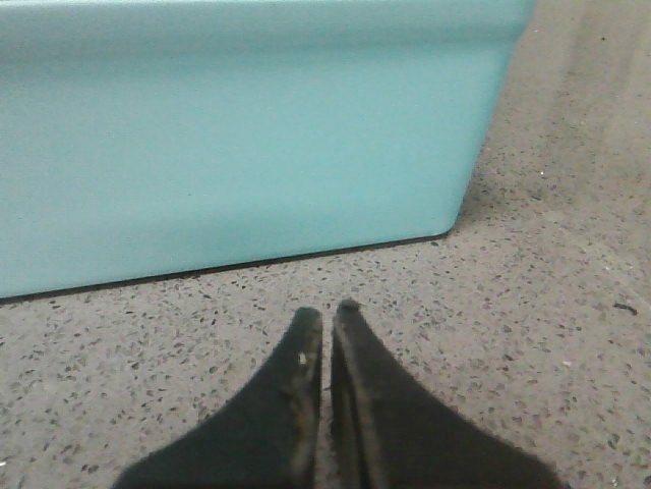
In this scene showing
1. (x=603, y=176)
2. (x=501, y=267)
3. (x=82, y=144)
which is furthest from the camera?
(x=603, y=176)

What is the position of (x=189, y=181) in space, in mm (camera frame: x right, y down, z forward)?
(-46, -14, 168)

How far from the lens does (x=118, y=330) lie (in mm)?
172

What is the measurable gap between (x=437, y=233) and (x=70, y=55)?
15.4 cm

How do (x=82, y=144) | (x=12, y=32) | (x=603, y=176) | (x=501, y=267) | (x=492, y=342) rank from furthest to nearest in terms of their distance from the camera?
(x=603, y=176)
(x=501, y=267)
(x=492, y=342)
(x=82, y=144)
(x=12, y=32)

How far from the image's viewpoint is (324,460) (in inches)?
5.54

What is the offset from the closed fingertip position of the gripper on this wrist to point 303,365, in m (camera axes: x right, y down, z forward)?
(-0.003, -0.010, -0.033)

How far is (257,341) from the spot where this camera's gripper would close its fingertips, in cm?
6.0

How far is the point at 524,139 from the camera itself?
0.306m

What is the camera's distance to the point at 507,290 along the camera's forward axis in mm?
197

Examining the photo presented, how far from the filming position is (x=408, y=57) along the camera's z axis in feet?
0.521

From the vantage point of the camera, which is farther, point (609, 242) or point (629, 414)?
point (609, 242)

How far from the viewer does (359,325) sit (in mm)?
101

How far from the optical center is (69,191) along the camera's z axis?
0.158m

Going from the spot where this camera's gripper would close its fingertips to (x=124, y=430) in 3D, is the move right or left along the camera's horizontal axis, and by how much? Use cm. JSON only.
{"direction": "left", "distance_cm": 5.7}

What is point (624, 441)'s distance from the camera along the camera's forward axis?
14.7cm

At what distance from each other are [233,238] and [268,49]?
0.240 feet

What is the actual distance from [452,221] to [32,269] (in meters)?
0.164

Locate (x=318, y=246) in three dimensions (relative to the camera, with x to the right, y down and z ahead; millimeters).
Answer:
(-3, 9, 204)

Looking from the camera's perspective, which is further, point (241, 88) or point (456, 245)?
point (456, 245)

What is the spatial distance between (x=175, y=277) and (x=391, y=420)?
0.145m

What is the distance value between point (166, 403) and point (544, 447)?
11.1 centimetres

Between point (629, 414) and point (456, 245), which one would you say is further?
point (456, 245)

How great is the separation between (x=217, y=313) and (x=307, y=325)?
0.089m

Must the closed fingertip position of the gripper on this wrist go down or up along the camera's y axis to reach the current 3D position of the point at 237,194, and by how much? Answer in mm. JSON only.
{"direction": "up", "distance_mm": 44}

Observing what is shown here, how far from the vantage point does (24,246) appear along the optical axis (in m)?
0.166

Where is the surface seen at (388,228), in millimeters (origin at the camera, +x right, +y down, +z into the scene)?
(26, 2, 212)
